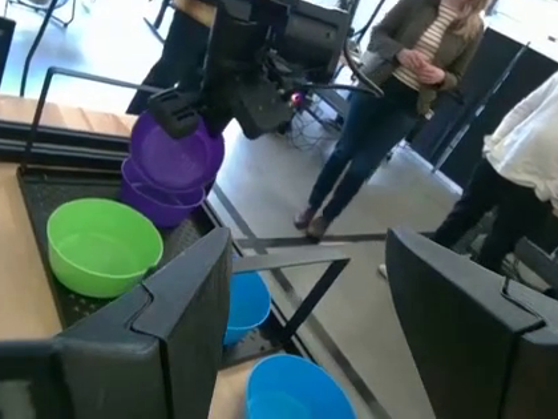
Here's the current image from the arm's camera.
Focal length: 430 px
How far must the end effector move forward until its tips are level with the lime green mini bowl seen at 104,240?
A: 19.9 cm
B: 34.3 cm
=> B: 34.3 cm
State whether the lime green mini bowl seen at 104,240 appears left or right of the gripper.
A: right
B: left
=> B: left
Give the distance from the end effector fingertips to the bright blue bowl seen at 294,391.
A: 19.3 cm
B: 39.4 cm
C: 27.6 cm
=> B: 39.4 cm
